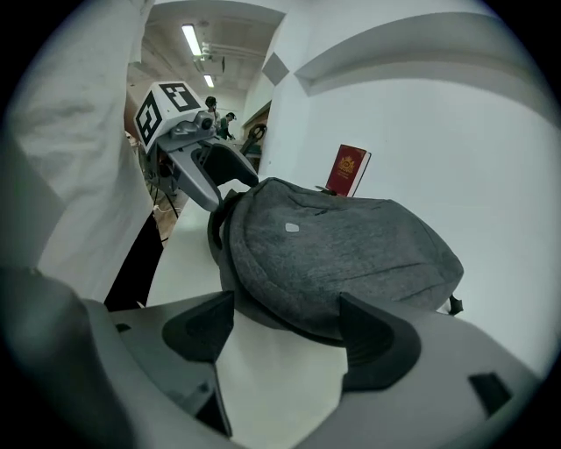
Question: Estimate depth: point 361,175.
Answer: 19.5 in.

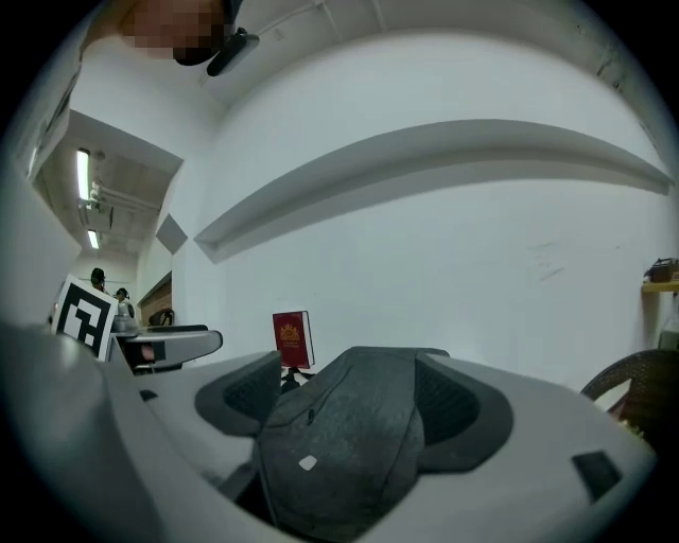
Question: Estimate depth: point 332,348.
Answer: 22.5 in.

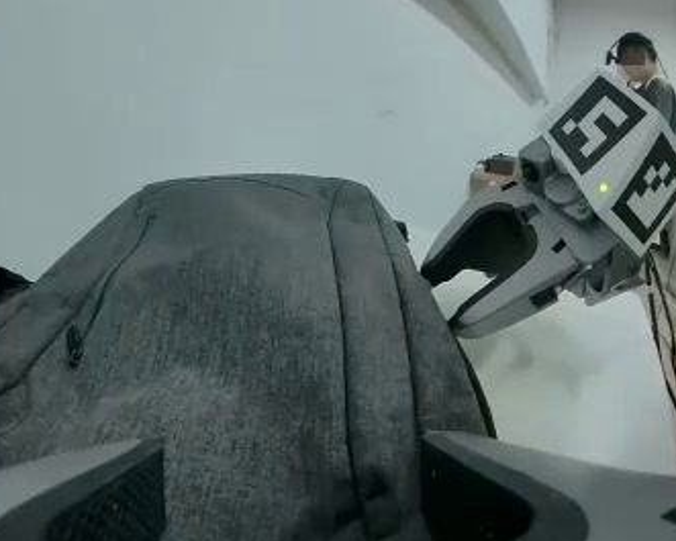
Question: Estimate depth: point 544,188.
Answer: 7.6 in.

